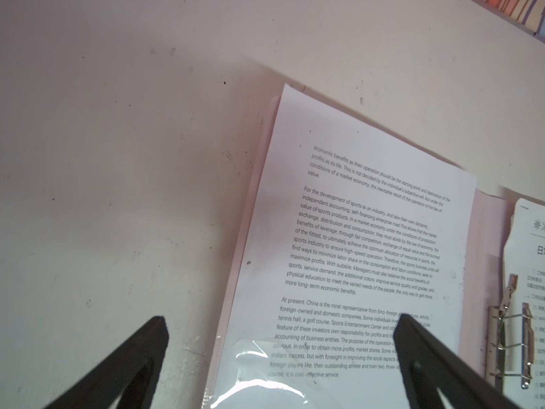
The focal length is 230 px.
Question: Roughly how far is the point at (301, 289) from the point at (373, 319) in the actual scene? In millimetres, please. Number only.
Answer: 71

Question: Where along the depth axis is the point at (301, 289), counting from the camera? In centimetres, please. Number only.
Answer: 18.2

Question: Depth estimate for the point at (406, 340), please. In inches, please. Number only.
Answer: 3.4

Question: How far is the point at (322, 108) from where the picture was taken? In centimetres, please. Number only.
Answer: 19.8

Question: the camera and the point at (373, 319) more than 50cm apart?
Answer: No.

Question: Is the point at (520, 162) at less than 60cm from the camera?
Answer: Yes.

